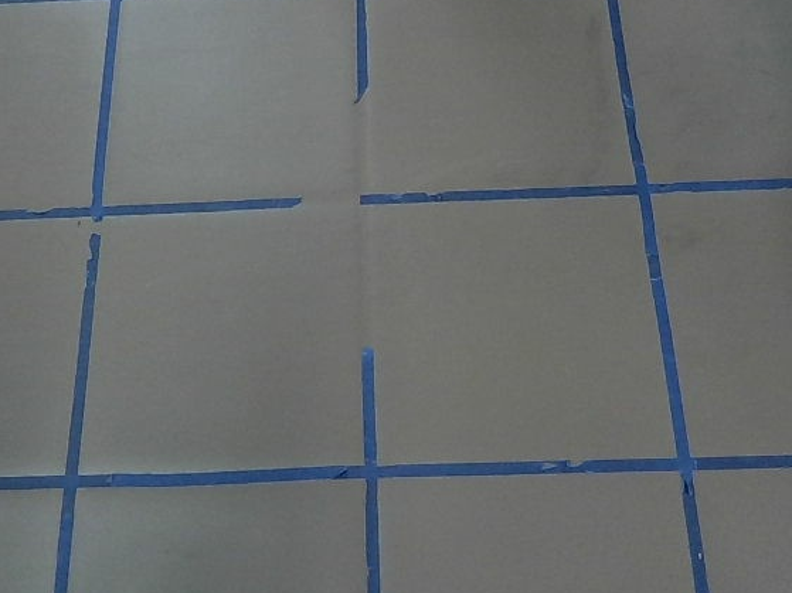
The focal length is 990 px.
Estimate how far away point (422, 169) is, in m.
0.90
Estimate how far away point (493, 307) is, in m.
0.83
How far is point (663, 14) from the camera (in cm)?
94.7
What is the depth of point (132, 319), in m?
0.85
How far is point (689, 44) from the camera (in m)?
0.94
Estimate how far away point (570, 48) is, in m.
0.94
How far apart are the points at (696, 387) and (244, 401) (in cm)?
36.7
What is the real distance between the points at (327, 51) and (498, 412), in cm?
37.8
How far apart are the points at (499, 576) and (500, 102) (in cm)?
41.6
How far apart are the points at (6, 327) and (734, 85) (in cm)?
68.8
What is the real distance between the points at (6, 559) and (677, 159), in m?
0.66
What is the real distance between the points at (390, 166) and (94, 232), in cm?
27.3
